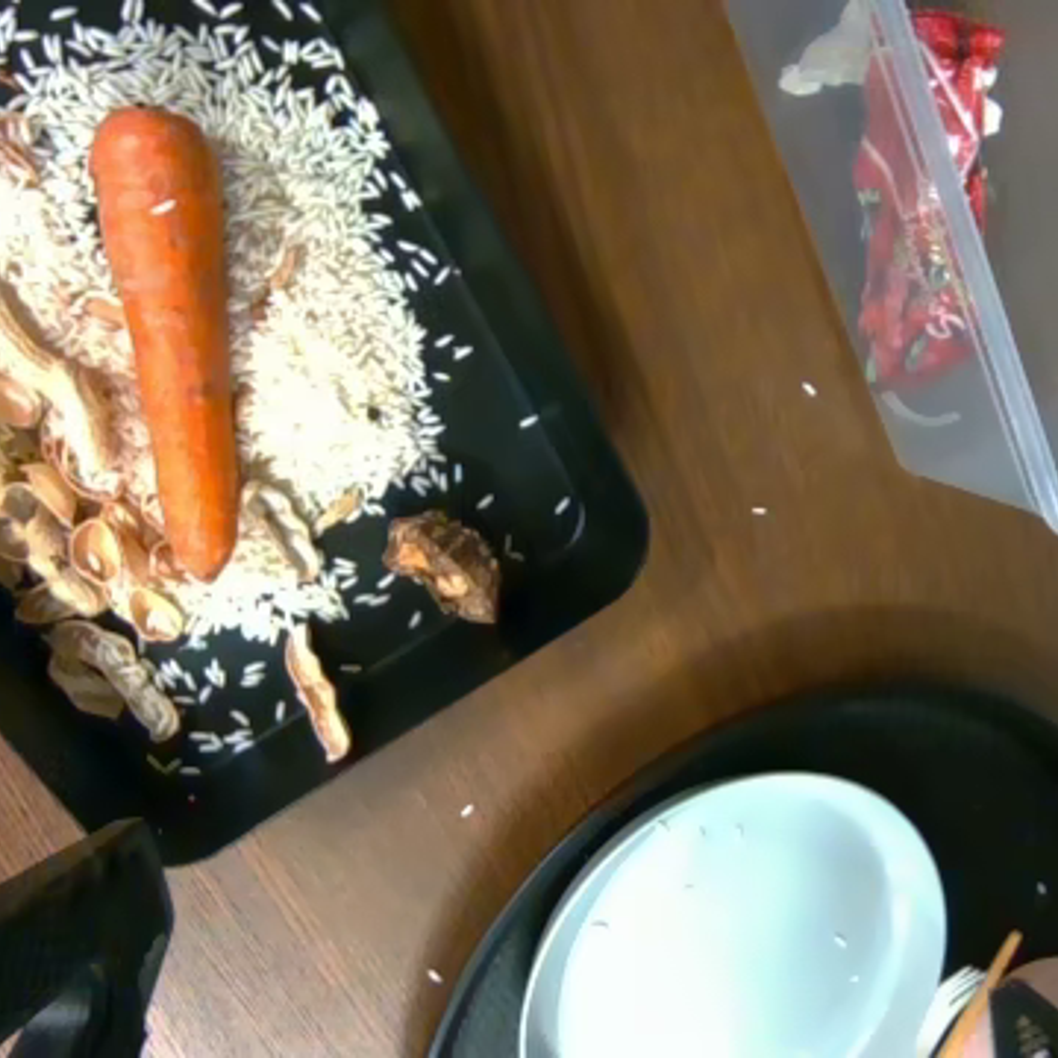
Hit the carrot from its left side, as seen in the image: would it move toward the picture's middle?
Yes.
Suppose the robot picks up the carrot, then the brown chunk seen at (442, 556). Which way does its hand move between the picks, left or right?
Right.
Treating the image as a 2D array with row 0 at the bottom, is the carrot in a higher-numbered row than the brown chunk?
Yes.
Scanning this photo from top to bottom, which do you reach first, the brown chunk or the carrot?
The carrot.
